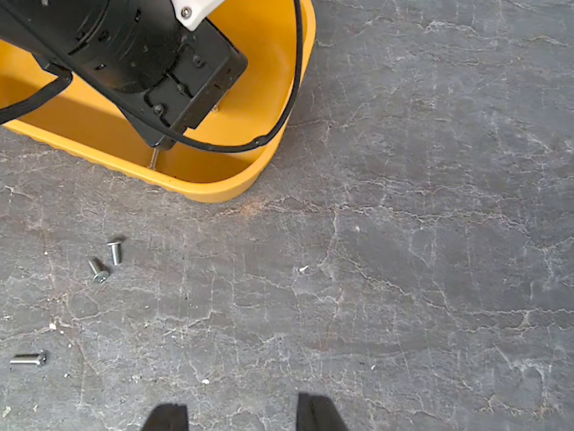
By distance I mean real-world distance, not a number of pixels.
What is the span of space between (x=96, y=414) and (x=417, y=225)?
24.9cm

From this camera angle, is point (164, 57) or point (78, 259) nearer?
point (164, 57)

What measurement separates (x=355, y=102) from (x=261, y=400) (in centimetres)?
21.4

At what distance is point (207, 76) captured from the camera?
0.236 metres

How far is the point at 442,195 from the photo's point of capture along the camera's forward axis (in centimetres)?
34.8

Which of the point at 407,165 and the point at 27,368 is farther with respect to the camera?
the point at 407,165

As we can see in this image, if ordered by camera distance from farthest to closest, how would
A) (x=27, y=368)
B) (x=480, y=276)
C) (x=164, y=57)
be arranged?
(x=480, y=276) → (x=27, y=368) → (x=164, y=57)

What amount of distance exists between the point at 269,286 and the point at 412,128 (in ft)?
0.518

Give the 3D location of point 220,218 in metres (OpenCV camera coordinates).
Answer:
(-0.051, 0.001, 0.332)

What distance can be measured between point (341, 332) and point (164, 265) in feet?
0.424

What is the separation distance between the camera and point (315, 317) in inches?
12.62

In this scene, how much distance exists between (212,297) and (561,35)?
0.343 m

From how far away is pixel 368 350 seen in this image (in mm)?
318

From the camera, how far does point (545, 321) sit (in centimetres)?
33.2

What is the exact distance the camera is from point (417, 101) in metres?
0.366

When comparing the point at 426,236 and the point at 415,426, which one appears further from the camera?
the point at 426,236

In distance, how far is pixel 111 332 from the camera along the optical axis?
0.307 metres

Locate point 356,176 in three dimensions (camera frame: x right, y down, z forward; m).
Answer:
(0.050, -0.028, 0.347)

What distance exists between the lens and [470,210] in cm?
34.7

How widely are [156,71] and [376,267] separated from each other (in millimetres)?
195

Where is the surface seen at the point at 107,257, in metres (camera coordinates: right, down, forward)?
(-0.129, 0.027, 0.318)

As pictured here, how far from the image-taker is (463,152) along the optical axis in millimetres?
358

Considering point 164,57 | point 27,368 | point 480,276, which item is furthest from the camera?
point 480,276
